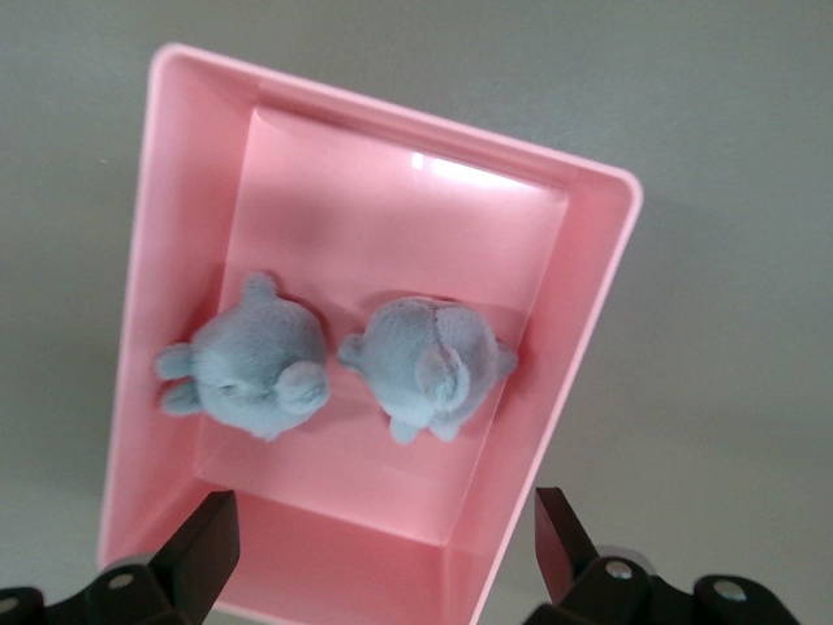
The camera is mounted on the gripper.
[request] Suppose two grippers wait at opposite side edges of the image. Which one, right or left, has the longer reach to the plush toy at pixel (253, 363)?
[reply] right
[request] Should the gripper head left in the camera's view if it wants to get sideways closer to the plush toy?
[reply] yes
